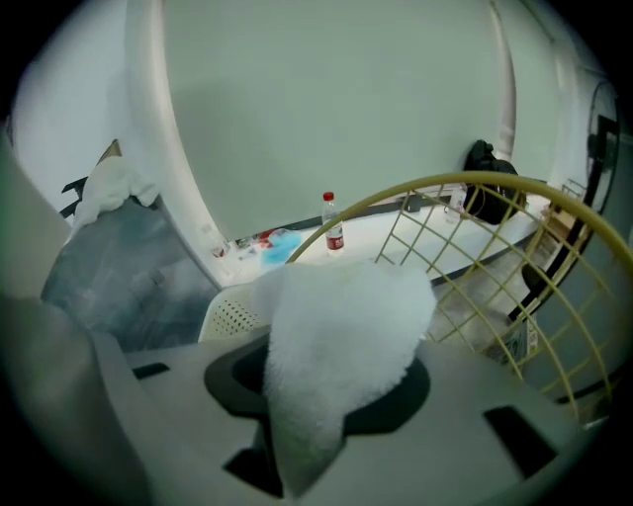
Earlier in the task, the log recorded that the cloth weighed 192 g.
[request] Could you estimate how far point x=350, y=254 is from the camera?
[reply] About 54.5 centimeters
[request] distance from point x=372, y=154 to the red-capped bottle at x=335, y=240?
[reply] About 35.5 centimeters
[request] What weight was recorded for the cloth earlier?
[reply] 192 g
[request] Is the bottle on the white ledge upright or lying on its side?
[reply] The bottle is standing upright.
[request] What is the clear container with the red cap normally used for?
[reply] Holding a drink
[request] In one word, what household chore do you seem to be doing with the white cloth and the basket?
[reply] Laundry
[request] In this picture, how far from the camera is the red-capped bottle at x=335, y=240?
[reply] About 49.7 centimeters
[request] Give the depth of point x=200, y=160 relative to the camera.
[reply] About 36.8 centimeters
